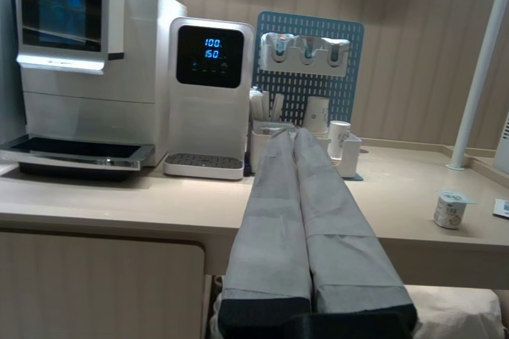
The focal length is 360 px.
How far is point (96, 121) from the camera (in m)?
0.82
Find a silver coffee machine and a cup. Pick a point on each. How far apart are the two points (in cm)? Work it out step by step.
Silver coffee machine: pixel (96, 20), depth ~ 66.6 cm
Cup: pixel (340, 127), depth ~ 91.0 cm
Gap across the image ~ 53.5 cm
Depth gap = 91.0 - 66.6 = 24.4 cm
Distance = sqrt(gap across the image**2 + depth gap**2) = sqrt(53.5**2 + 24.4**2) = 58.8 cm
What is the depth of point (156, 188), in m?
0.76
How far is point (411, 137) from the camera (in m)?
1.34
